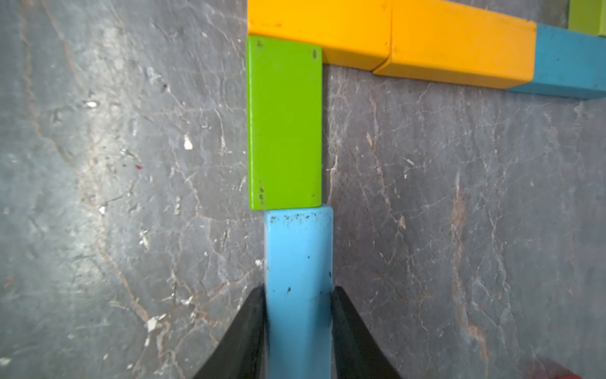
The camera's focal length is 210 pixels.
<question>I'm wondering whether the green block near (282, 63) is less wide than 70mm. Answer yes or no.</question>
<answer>Yes.</answer>
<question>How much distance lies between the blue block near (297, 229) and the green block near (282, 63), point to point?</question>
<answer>~60mm</answer>
